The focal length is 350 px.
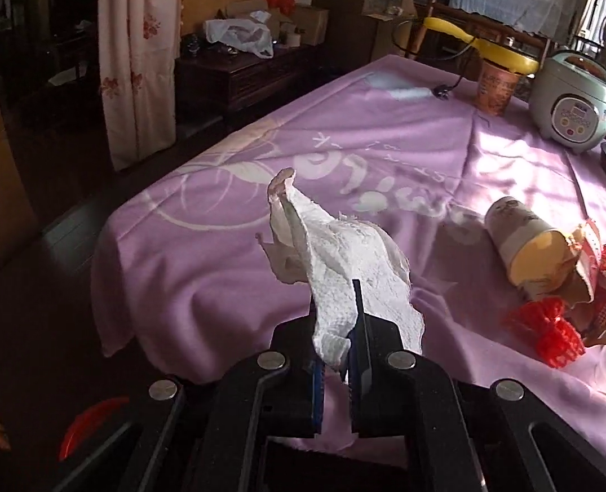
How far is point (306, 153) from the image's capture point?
0.422 metres

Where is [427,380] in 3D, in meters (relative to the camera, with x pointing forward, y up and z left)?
(0.070, -0.031, -0.027)

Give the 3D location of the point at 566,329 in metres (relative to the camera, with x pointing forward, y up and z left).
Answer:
(0.227, -0.080, -0.220)

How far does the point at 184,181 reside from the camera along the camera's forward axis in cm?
35.3

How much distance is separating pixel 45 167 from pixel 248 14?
166.9cm

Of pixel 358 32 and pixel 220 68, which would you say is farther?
pixel 358 32

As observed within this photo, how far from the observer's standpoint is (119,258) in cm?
27.8

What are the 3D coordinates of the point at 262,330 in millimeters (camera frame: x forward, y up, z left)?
(247, -62, 30)

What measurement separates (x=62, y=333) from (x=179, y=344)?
42.04 inches

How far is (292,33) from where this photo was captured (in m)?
2.017

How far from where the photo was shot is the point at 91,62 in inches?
87.79

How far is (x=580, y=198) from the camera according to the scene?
452mm

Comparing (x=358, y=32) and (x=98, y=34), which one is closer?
(x=98, y=34)

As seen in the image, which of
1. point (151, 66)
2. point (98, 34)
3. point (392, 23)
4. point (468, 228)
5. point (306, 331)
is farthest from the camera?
point (392, 23)

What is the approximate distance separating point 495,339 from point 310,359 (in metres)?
0.250

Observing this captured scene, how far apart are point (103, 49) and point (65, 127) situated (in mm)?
1262

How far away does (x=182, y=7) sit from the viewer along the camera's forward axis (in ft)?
5.033

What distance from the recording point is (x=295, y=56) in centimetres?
200.4

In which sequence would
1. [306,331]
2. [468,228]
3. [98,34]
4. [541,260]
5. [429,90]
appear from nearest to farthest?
[306,331] → [541,260] → [468,228] → [429,90] → [98,34]

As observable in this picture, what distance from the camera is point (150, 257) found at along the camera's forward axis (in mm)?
281

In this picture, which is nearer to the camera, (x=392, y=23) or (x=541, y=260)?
(x=541, y=260)

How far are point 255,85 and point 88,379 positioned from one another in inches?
66.08

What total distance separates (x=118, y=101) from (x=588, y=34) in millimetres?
4463
